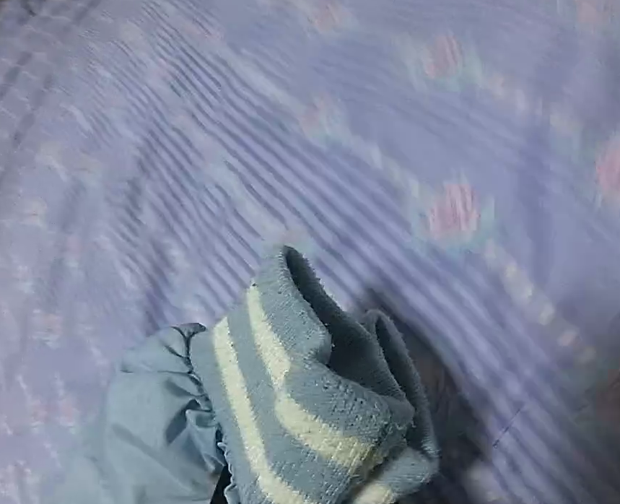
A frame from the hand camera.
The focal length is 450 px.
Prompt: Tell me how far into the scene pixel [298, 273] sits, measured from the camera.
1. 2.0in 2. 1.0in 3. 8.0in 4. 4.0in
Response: 4

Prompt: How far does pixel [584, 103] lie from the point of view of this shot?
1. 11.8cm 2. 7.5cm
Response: 1

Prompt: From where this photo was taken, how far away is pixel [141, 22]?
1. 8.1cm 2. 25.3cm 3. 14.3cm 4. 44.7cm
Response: 4

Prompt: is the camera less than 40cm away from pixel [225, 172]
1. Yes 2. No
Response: 1

